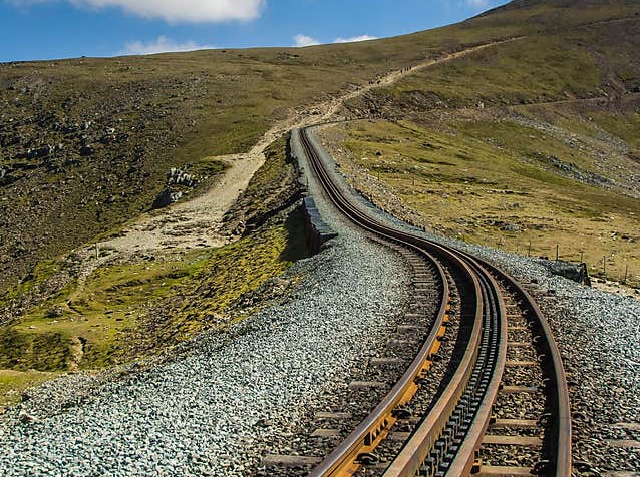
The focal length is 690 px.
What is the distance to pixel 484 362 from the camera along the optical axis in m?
12.0

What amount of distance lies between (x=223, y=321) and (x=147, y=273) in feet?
47.6

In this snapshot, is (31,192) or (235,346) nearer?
(235,346)

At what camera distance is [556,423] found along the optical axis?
9.00 m

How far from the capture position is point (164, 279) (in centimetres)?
3165

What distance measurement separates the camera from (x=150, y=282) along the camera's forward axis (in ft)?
103

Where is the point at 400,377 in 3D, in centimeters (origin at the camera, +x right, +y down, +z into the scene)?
(127, 218, 1085)

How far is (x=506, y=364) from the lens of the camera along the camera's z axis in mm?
11998

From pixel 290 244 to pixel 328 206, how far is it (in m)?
5.38

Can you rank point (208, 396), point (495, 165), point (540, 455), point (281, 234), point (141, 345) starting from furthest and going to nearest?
1. point (495, 165)
2. point (281, 234)
3. point (141, 345)
4. point (208, 396)
5. point (540, 455)

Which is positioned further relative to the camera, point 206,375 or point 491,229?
point 491,229

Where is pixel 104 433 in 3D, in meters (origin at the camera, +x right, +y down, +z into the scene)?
(-2.79, 2.53, 9.04)

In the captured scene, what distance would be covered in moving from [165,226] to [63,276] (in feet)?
26.9

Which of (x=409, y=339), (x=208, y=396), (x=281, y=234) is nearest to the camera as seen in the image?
(x=208, y=396)

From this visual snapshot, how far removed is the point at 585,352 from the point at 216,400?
6.79 metres

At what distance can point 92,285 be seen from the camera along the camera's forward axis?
104 feet

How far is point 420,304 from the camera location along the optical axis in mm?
16725

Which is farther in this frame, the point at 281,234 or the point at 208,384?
the point at 281,234

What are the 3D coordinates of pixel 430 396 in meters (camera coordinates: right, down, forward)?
(1.66, 2.37, 10.38)

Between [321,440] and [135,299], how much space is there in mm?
22286

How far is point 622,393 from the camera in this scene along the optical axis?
33.9ft

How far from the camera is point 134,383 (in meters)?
12.5

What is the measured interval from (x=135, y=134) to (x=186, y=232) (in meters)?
40.9
